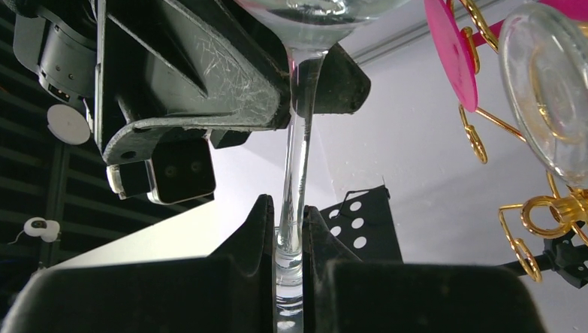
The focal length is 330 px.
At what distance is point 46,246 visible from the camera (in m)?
1.466

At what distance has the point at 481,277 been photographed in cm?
3.3

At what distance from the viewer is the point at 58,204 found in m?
1.574

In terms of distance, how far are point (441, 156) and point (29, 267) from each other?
166.6 centimetres

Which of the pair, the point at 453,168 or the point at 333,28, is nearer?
the point at 333,28

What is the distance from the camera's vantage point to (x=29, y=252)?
55.34 inches

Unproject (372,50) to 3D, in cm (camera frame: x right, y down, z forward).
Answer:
(21.3, -31.2, 87.2)

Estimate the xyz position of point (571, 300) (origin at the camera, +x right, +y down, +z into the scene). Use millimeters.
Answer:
(482, 233, 548)

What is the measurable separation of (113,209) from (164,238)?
899 millimetres

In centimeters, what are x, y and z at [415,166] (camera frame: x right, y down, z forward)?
(28.2, 0.0, 74.4)

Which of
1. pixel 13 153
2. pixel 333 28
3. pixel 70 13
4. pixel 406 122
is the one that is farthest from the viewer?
pixel 13 153

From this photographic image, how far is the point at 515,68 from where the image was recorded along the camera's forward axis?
103 millimetres

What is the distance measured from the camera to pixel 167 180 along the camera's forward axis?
0.681ft

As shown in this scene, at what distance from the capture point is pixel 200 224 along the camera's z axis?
1.055 metres

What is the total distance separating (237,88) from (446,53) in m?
0.167

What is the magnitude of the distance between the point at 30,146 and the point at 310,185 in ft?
4.875

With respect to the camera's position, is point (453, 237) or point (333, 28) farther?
point (453, 237)

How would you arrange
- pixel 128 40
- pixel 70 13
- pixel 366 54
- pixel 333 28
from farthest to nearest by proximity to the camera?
pixel 366 54, pixel 70 13, pixel 128 40, pixel 333 28

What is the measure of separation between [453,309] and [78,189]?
2.008m

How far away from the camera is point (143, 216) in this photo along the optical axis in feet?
6.503

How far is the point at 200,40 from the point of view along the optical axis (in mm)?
106

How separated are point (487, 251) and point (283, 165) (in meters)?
0.522
